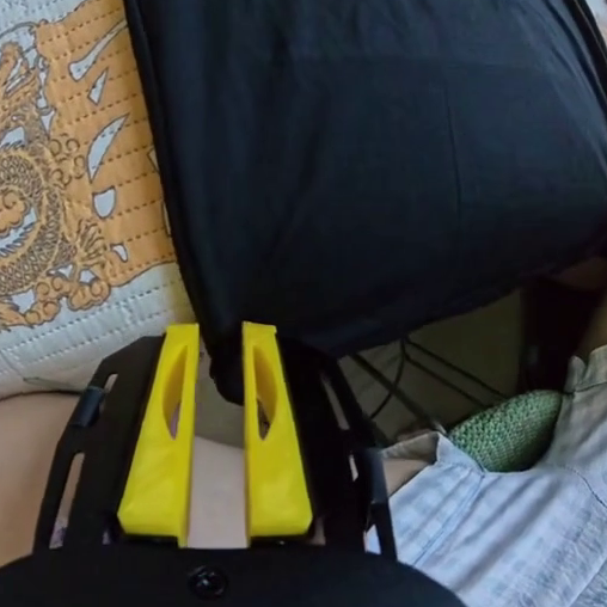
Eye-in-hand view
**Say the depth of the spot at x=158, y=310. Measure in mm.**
201 mm

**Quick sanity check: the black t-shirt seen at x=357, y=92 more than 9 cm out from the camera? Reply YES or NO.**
YES

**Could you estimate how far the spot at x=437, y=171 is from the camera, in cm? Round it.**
24 cm

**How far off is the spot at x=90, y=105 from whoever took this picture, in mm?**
157 mm

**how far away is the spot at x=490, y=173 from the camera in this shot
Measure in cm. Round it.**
26 cm

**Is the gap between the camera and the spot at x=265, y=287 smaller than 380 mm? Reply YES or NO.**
YES

